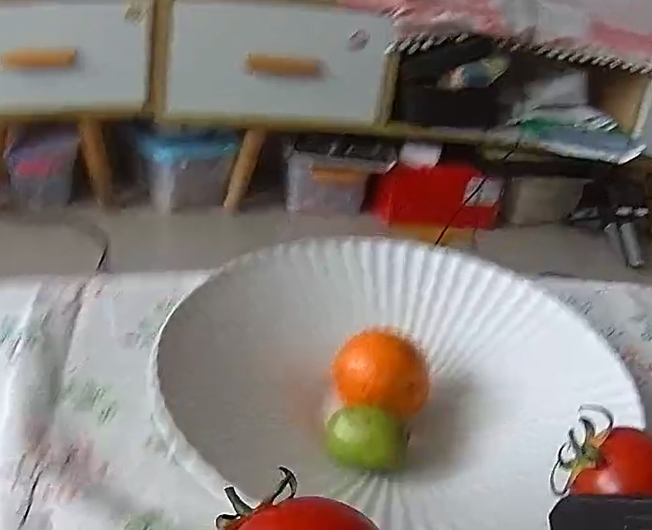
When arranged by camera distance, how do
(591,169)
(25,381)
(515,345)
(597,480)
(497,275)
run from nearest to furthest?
(597,480) → (25,381) → (515,345) → (497,275) → (591,169)

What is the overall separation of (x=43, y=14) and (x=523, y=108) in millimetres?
859

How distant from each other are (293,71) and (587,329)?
0.891 meters

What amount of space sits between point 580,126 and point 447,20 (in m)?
0.346

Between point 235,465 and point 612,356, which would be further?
point 612,356

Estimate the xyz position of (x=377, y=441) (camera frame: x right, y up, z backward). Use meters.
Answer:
(0.021, -0.070, -0.268)

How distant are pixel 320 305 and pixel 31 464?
0.530ft

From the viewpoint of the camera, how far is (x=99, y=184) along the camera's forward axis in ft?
3.900

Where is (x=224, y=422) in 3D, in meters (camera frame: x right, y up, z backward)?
(-0.040, -0.061, -0.265)

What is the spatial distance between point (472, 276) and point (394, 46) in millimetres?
863

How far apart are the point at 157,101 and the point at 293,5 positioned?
0.886 ft

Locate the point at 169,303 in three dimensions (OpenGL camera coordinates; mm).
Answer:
(-87, -20, -382)

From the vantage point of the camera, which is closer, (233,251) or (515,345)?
(515,345)

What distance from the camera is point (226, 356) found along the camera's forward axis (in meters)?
0.301

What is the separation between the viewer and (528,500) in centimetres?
24.4

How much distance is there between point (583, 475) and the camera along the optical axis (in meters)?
0.183

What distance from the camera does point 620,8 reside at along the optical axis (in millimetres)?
1452

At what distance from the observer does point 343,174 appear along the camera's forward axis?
127.3 cm

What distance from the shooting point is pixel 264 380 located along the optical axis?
0.305 meters

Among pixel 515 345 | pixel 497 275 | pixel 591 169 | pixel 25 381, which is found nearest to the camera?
pixel 25 381

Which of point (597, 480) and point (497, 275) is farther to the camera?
point (497, 275)

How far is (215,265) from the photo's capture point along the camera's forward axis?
109.8cm

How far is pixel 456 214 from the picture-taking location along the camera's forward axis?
4.343ft
